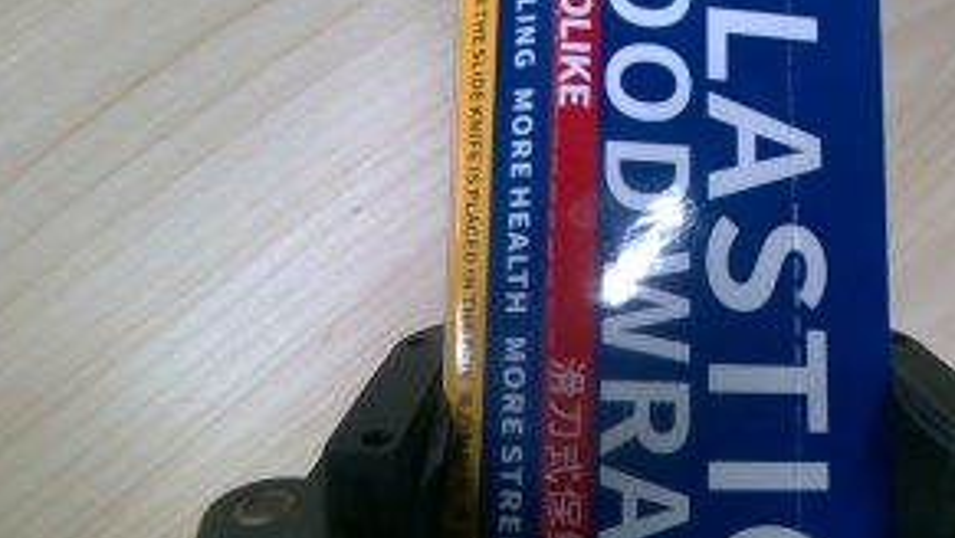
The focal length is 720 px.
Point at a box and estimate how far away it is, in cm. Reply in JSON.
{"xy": [671, 323], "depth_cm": 8.5}
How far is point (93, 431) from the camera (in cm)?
19.0
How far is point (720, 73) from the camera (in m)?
0.091
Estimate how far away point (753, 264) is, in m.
0.087
